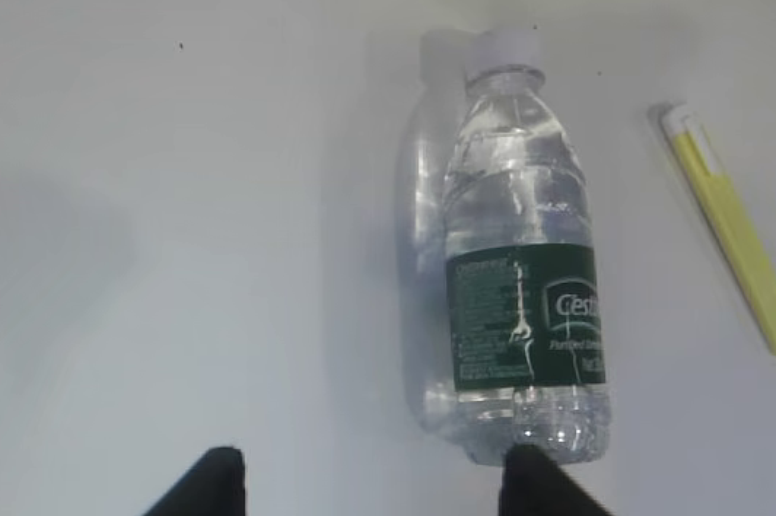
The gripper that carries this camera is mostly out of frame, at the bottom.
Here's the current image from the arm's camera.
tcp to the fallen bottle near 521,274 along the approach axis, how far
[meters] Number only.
0.154
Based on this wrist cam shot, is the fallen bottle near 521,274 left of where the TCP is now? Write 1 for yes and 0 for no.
0
